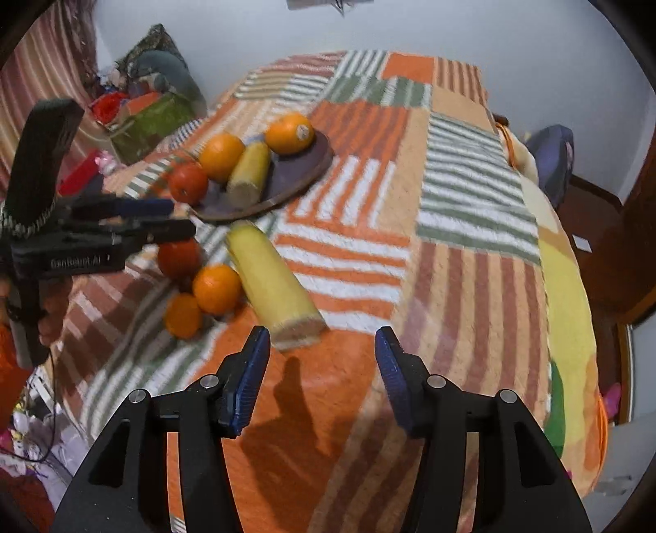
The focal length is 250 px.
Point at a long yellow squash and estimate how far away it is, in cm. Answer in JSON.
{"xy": [272, 282], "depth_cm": 15.9}
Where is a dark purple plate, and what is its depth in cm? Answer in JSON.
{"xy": [305, 165], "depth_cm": 28.0}
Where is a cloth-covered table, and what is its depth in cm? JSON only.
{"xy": [471, 254], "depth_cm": 18.2}
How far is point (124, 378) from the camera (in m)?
0.152
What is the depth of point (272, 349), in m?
0.155
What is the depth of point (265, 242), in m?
0.188
